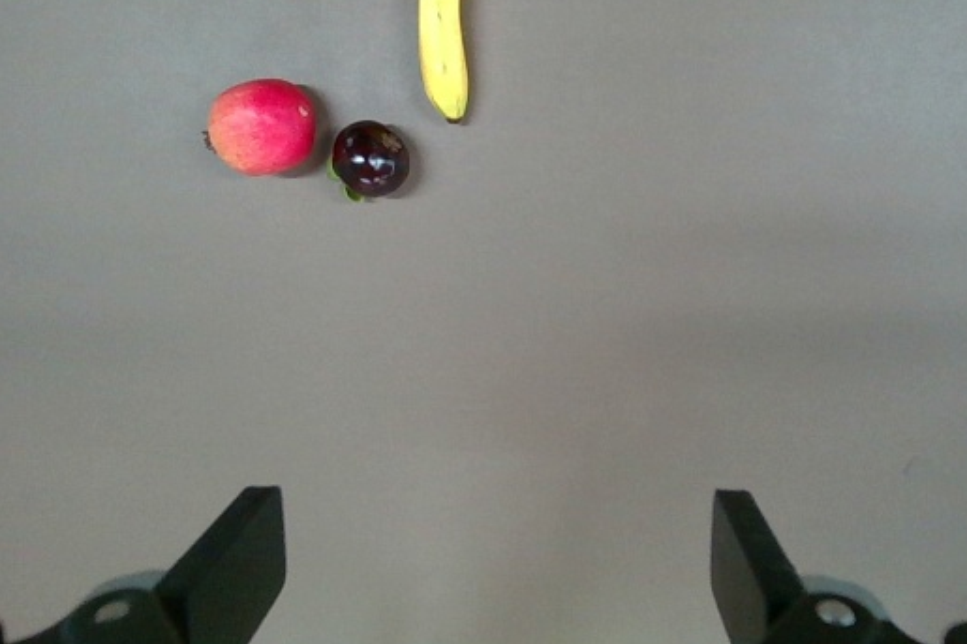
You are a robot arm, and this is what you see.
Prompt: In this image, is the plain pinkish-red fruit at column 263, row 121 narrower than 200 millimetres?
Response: yes

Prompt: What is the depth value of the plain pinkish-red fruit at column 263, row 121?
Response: around 546 millimetres

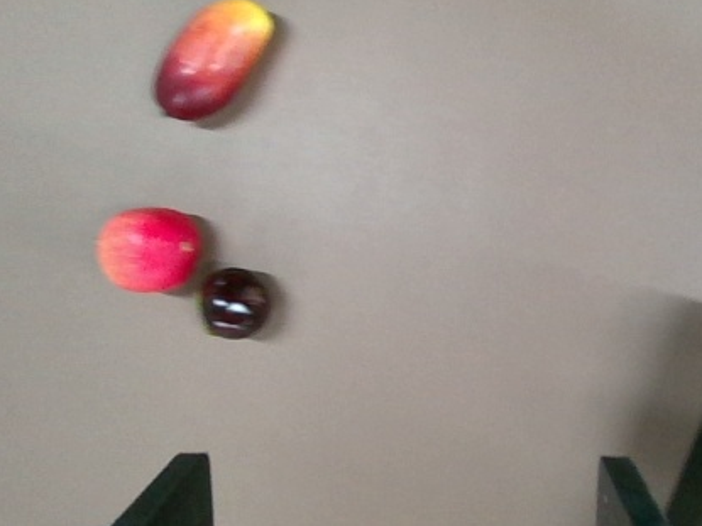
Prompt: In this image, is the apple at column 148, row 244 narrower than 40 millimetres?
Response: no

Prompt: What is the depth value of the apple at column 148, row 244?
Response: around 534 millimetres

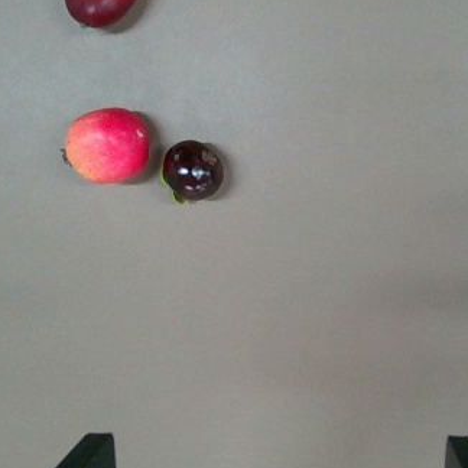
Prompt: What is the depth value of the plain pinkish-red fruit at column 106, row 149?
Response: around 536 millimetres

